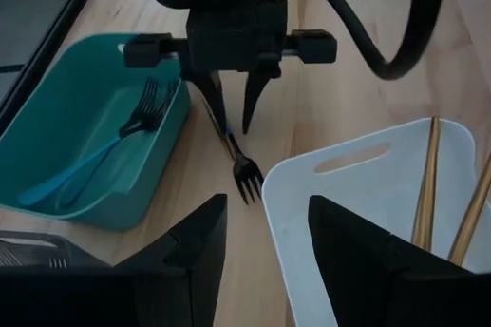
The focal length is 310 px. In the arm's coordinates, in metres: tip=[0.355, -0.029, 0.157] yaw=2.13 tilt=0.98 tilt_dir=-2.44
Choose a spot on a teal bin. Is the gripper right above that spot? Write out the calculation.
Teal bin: pixel (82, 127)
Spot straight below the gripper: (300, 301)
Error right in the image ≈ -0.243 m
Error up in the image ≈ 0.200 m
Image right, in the arm's axes = (cos(yaw), sin(yaw)) = (cos(2.13), sin(2.13)) = (-0.531, 0.848)
Image up, in the arm's axes = (-sin(yaw), cos(yaw)) = (-0.848, -0.531)
Move = error right × image right + error up × image up = -0.243 × (-0.531, 0.848) + 0.200 × (-0.848, -0.531) = (-0.041, -0.312) m
Target = tip + move = (0.355, -0.029) + (-0.041, -0.312) = (0.314, -0.341) m
Length of the move = √((-0.041)² + (-0.312)²) = 0.315 m
Lined up (within 0.02 m)? 0.315 ≥ 0.02, so no
